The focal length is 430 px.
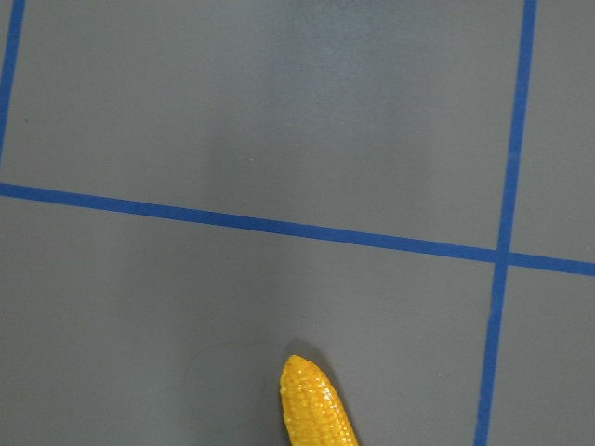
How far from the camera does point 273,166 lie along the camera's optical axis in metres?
0.331

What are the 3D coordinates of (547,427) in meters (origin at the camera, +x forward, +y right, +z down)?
(0.322, 0.189, 0.155)

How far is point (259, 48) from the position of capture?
33.3 cm

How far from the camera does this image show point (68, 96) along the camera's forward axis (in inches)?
13.18

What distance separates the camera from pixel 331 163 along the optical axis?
0.330 meters

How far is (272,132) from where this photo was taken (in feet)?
1.087

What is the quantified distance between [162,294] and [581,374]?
0.323 m

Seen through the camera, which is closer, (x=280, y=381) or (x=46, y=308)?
(x=280, y=381)

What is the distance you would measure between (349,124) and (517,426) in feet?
0.855

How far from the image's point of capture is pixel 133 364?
330 millimetres

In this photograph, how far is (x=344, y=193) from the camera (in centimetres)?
32.9

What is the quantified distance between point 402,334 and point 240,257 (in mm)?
136

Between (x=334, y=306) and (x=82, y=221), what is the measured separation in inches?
8.06

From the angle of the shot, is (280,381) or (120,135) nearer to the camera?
(280,381)

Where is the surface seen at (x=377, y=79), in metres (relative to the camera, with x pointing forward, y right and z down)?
(0.330, 0.063, -0.110)

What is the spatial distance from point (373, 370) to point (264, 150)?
18.7cm

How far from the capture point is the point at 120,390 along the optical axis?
0.330 m

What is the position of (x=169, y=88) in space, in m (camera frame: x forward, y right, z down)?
(0.333, -0.098, -0.104)

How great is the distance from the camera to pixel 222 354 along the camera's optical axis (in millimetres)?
329

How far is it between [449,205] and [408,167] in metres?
0.042

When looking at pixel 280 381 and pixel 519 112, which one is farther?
pixel 519 112
